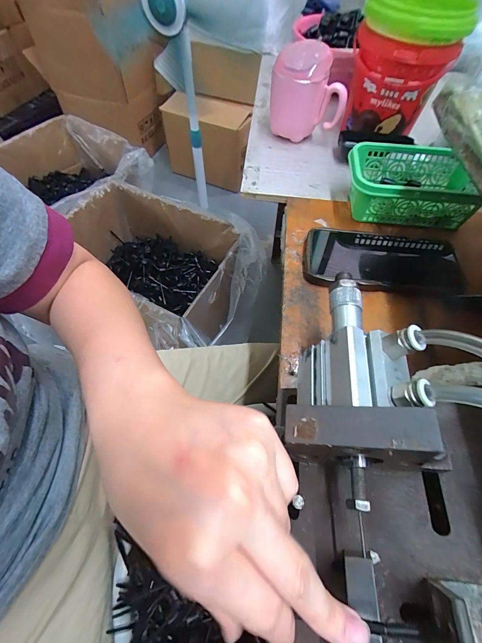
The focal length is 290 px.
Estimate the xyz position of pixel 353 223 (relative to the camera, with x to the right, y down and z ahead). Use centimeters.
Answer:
(13.9, -11.9, 35.7)

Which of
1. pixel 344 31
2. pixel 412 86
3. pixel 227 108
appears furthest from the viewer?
pixel 227 108

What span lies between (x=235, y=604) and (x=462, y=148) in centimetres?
32.7

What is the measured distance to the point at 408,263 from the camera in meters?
0.388

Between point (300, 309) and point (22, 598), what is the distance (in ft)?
1.218

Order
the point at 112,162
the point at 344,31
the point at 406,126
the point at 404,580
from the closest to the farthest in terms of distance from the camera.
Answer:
the point at 404,580 → the point at 406,126 → the point at 344,31 → the point at 112,162

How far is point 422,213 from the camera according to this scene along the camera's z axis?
0.344 meters

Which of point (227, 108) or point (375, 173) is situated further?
point (227, 108)

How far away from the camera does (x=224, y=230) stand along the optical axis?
2.524ft

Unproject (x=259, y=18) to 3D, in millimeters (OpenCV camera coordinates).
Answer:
(73, -1104, 1096)

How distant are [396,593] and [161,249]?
0.851 metres

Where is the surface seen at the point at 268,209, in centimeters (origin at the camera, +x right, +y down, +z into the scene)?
(13.7, -52.6, 138.6)

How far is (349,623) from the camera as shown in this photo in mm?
123

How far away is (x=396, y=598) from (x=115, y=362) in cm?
20.1

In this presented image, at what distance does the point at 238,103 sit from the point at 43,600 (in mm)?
1607

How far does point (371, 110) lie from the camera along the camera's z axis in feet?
1.388

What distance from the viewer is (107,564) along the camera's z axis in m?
0.311

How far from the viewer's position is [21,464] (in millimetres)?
236

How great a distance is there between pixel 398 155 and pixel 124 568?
58.6 cm

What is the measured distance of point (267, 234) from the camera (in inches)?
56.35

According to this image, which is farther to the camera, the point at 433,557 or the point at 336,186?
the point at 336,186

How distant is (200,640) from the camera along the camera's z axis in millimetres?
287
